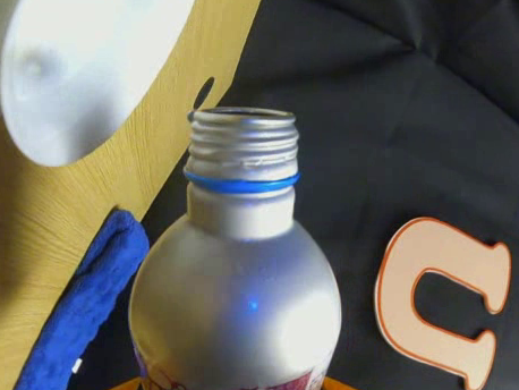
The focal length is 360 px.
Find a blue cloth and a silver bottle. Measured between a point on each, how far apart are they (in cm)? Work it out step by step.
Blue cloth: at (113, 255), depth ≈ 30.8 cm
Silver bottle: at (235, 293), depth ≈ 8.2 cm
Offset across the image ≈ 10.2 cm
Depth offset = 30.8 − 8.2 = 22.6 cm
Distance = √(offset across the image² + depth offset²) = √(10.2² + 22.6²) = 24.8 cm
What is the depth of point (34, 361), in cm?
26.5
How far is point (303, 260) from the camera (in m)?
0.090
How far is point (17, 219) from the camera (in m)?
0.175
